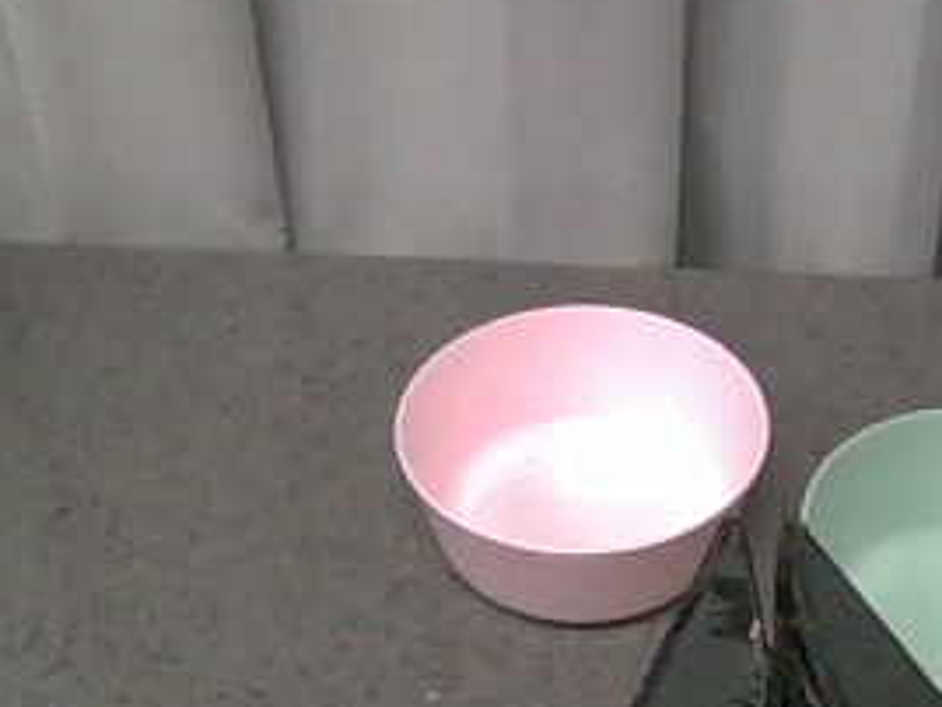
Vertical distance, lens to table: 33.7 cm
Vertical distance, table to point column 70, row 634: 0.0 cm
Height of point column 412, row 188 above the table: 3.3 cm
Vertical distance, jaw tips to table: 26.4 cm
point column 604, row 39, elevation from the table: 11.1 cm
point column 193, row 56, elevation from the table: 9.8 cm
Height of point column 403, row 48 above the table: 10.1 cm
